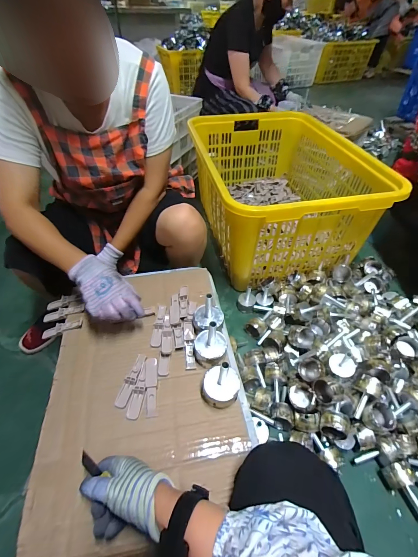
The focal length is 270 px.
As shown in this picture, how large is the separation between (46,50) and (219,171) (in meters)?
1.040

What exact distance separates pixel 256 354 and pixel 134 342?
39.6 cm

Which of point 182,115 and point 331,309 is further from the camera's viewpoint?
point 182,115

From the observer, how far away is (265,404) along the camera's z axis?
2.355ft

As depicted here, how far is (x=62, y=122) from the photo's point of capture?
1.907 ft

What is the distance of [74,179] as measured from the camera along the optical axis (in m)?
0.635

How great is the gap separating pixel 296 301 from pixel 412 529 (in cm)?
60.5

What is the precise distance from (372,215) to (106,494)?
1.016 m

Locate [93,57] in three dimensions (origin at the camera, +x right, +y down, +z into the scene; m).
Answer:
(-0.222, -0.424, 0.525)

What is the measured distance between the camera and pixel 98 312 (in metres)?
0.501

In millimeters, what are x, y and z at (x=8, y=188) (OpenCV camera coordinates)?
(-391, -175, 535)

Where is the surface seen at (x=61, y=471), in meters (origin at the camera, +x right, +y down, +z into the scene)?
(-0.223, 0.292, 0.415)

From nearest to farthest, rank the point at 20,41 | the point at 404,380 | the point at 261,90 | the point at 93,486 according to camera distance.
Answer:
the point at 93,486, the point at 20,41, the point at 404,380, the point at 261,90

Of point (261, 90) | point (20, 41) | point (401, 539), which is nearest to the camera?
point (20, 41)

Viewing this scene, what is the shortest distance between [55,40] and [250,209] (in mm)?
515

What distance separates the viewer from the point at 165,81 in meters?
0.618

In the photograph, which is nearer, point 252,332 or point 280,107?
point 252,332

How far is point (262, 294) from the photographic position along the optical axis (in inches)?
39.04

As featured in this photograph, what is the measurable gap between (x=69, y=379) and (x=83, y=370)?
0.028 metres

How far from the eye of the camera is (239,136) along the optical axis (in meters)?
1.381

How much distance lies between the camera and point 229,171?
1.475 meters

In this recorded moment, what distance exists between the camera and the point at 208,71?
151.4 cm
